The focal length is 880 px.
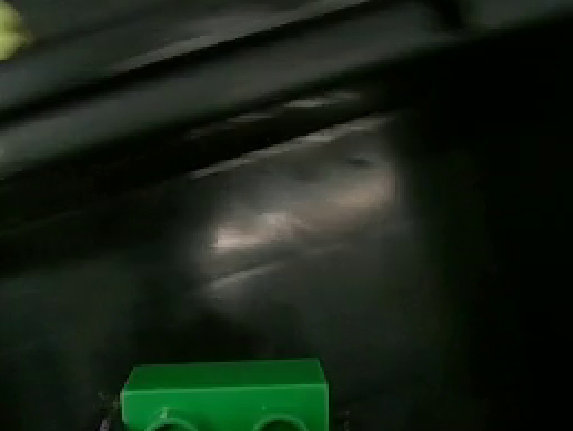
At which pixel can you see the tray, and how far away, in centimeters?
[192,58], 14.9 centimeters

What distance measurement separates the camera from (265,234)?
0.730 ft

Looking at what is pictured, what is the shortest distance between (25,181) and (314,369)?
62 millimetres

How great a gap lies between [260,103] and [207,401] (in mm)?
52

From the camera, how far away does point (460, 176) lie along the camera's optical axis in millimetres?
230

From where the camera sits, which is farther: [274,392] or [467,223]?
[467,223]

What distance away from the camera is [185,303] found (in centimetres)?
21.8

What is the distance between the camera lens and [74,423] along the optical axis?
0.212 metres

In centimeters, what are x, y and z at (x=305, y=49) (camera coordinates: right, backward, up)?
(0.3, -15.1, 2.7)

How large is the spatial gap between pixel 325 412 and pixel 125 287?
0.096m

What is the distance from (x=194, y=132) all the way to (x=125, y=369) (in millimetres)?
85

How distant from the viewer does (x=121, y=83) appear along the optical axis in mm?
148

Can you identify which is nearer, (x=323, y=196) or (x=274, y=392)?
(x=274, y=392)

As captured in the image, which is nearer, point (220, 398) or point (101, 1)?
point (220, 398)

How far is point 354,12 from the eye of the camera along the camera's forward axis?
153 mm

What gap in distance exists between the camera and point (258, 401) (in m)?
0.131

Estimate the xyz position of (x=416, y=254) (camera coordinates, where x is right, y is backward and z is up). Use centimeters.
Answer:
(3.3, -22.8, -1.0)

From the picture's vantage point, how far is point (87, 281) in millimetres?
215
